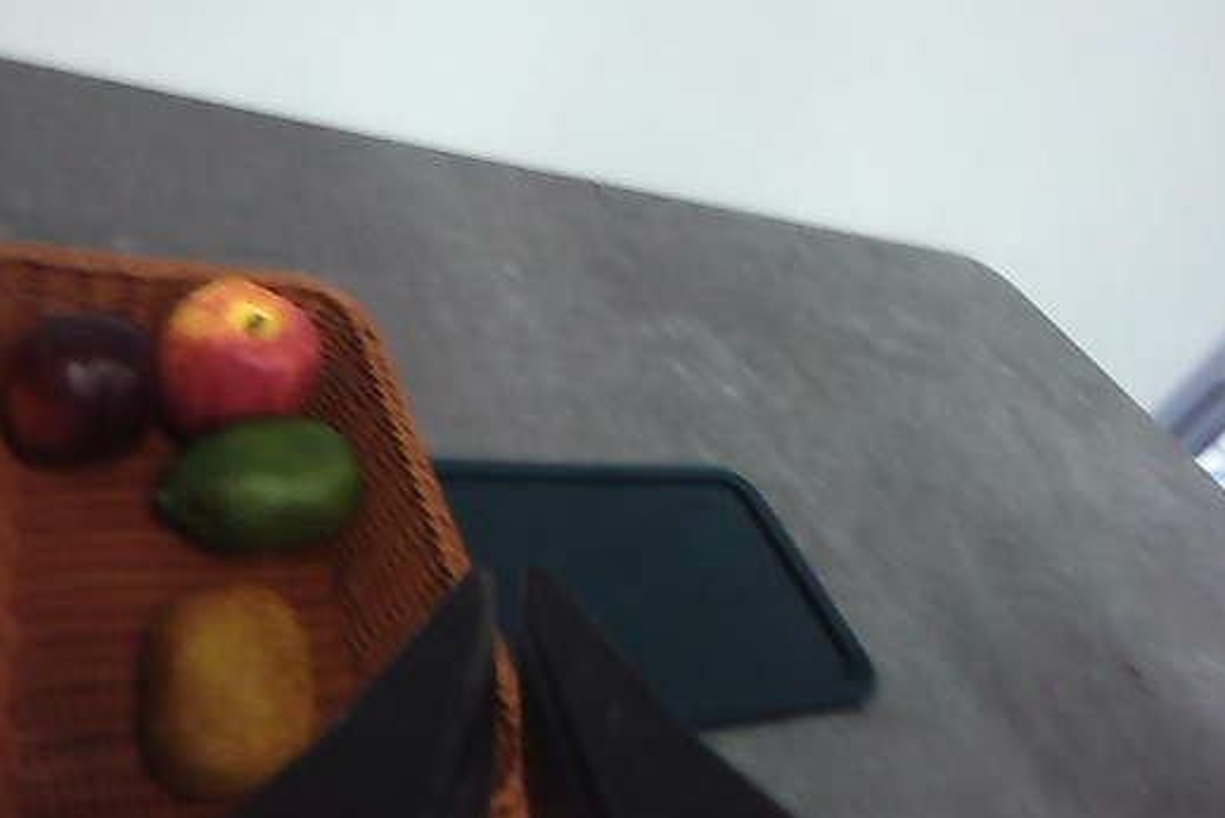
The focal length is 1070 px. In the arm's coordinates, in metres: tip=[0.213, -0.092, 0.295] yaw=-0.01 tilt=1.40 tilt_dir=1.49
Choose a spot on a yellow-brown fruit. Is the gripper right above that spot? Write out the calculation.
Yellow-brown fruit: pixel (226, 691)
Spot straight below the gripper: below the image
Offset right in the image ≈ -0.017 m
Offset up in the image ≈ 0.152 m
Image right, in the arm's axes = (cos(yaw), sin(yaw)) = (cos(-0.01), sin(-0.01)) = (1.000, -0.010)
Image up, in the arm's axes = (-sin(yaw), cos(yaw)) = (0.010, 1.000)
Move = offset right × image right + offset up × image up = -0.017 × (1.000, -0.010) + 0.152 × (0.010, 1.000) = (-0.015, 0.152) m
New position = tip + move = (0.213, -0.092) + (-0.015, 0.152) = (0.198, 0.060) m
Length of the move = √((-0.015)² + 0.152²) = 0.153 m
Lined up (within 0.02 m)? 0.153 ≥ 0.02, so no
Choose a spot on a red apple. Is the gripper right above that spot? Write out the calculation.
Red apple: pixel (235, 352)
Spot straight below the gripper: below the image
Offset right in the image ≈ -0.052 m
Offset up in the image ≈ 0.298 m
Image right, in the arm's axes = (cos(yaw), sin(yaw)) = (cos(-0.01), sin(-0.01)) = (1.000, -0.010)
Image up, in the arm's axes = (-sin(yaw), cos(yaw)) = (0.010, 1.000)
Move = offset right × image right + offset up × image up = -0.052 × (1.000, -0.010) + 0.298 × (0.010, 1.000) = (-0.049, 0.299) m
New position = tip + move = (0.213, -0.092) + (-0.049, 0.299) = (0.164, 0.207) m
Length of the move = √((-0.049)² + 0.299²) = 0.303 m
Lined up (within 0.02 m)? 0.303 ≥ 0.02, so no
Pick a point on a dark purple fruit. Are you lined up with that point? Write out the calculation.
Dark purple fruit: pixel (77, 387)
Spot straight below the gripper: below the image
Offset right in the image ≈ -0.105 m
Offset up in the image ≈ 0.265 m
Image right, in the arm's axes = (cos(yaw), sin(yaw)) = (cos(-0.01), sin(-0.01)) = (1.000, -0.010)
Image up, in the arm's axes = (-sin(yaw), cos(yaw)) = (0.010, 1.000)
Move = offset right × image right + offset up × image up = -0.105 × (1.000, -0.010) + 0.265 × (0.010, 1.000) = (-0.102, 0.266) m
New position = tip + move = (0.213, -0.092) + (-0.102, 0.266) = (0.111, 0.174) m
Length of the move = √((-0.102)² + 0.266²) = 0.285 m
Lined up (within 0.02 m)? 0.285 ≥ 0.02, so no
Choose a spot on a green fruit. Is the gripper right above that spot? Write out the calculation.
Green fruit: pixel (259, 484)
Spot straight below the gripper: below the image
Offset right in the image ≈ -0.025 m
Offset up in the image ≈ 0.247 m
Image right, in the arm's axes = (cos(yaw), sin(yaw)) = (cos(-0.01), sin(-0.01)) = (1.000, -0.010)
Image up, in the arm's axes = (-sin(yaw), cos(yaw)) = (0.010, 1.000)
Move = offset right × image right + offset up × image up = -0.025 × (1.000, -0.010) + 0.247 × (0.010, 1.000) = (-0.023, 0.247) m
New position = tip + move = (0.213, -0.092) + (-0.023, 0.247) = (0.190, 0.155) m
Length of the move = √((-0.023)² + 0.247²) = 0.248 m
Lined up (within 0.02 m)? 0.248 ≥ 0.02, so no
